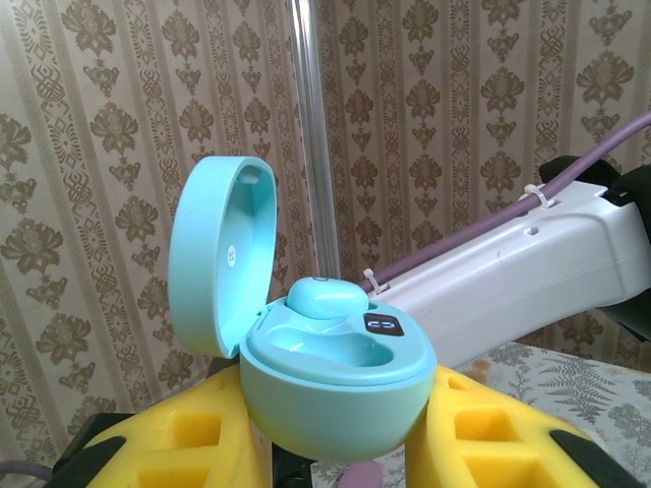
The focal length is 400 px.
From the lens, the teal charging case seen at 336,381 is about 6.3 centimetres away.
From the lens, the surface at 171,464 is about 5.9 centimetres away.
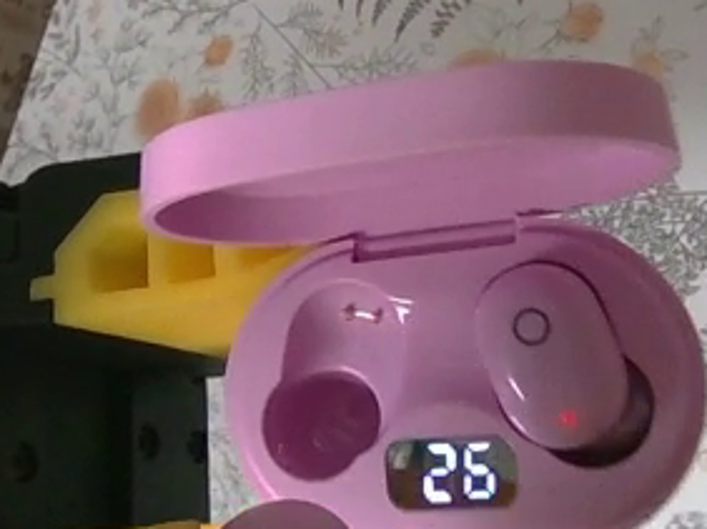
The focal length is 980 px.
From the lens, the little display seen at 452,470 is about 11.9 centimetres away.
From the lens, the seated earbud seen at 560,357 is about 11.1 centimetres away.
